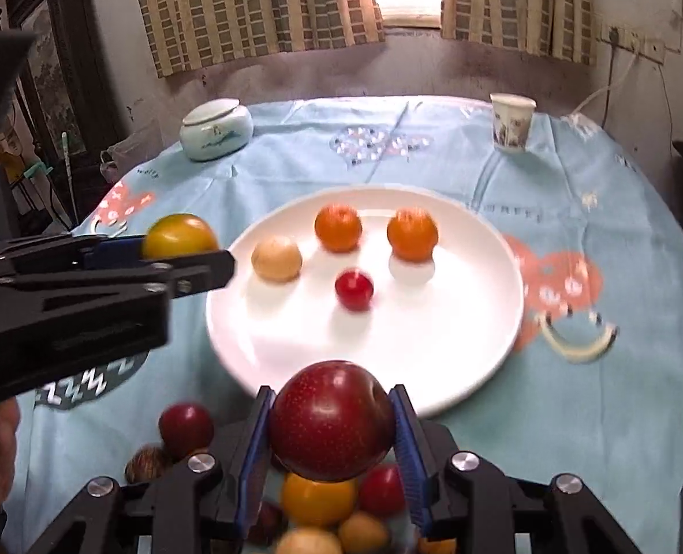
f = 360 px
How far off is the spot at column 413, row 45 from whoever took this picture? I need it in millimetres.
That's 949 mm.
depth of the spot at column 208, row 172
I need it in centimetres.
Close to 53.7 cm.
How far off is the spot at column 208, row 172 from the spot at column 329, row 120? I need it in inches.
About 9.7 in apart.
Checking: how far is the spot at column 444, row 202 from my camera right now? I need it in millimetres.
Its depth is about 334 mm.
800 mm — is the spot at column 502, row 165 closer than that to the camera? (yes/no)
yes
